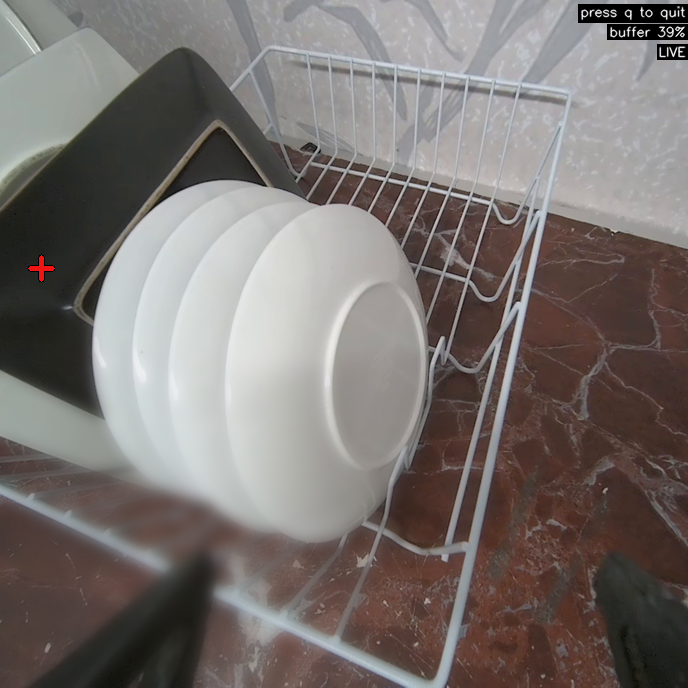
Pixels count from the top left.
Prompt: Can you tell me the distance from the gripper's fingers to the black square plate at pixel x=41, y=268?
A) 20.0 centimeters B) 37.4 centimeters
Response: A

